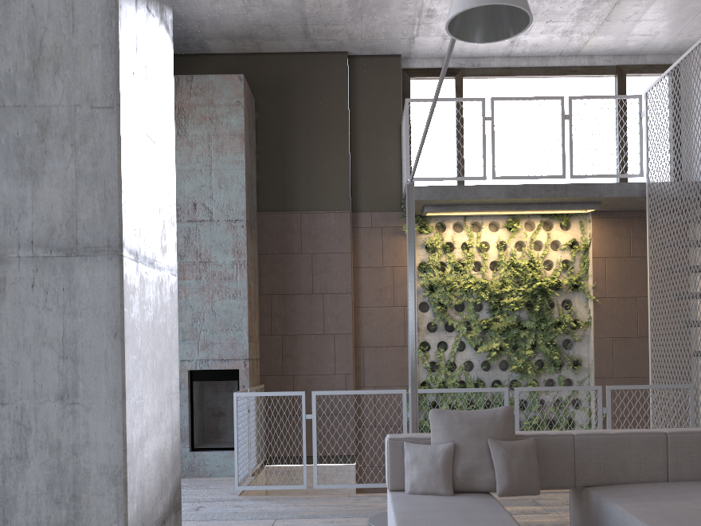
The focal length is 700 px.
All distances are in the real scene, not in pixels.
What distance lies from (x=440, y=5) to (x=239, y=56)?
2.62 meters

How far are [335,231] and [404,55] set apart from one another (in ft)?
7.95

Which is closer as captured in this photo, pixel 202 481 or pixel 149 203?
pixel 149 203

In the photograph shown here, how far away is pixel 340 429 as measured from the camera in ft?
27.8

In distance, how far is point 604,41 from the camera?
8.91 metres

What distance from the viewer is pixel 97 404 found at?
1.69 meters

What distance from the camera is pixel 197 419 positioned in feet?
25.9

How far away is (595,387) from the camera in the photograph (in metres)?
6.56

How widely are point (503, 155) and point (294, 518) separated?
5554 mm

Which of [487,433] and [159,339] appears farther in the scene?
[487,433]

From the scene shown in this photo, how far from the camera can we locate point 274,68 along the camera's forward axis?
9092mm

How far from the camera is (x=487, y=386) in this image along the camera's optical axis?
8692 mm

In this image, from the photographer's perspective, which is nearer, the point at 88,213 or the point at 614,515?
the point at 88,213

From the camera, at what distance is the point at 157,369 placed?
77.4 inches

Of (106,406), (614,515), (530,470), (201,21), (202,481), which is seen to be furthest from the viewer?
(201,21)

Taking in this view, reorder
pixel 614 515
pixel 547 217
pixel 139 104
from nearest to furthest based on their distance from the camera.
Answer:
pixel 139 104 < pixel 614 515 < pixel 547 217

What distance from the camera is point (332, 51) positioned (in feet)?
29.9

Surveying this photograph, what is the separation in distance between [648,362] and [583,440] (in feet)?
15.2

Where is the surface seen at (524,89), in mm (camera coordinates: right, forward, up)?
(2237, 9273, 2199)

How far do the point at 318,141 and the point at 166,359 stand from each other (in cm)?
712

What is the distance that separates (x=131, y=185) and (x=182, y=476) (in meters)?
6.51

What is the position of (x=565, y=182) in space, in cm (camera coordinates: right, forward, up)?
(276, 911, 102)

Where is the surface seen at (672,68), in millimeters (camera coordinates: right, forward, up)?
(3282, 7345, 1964)
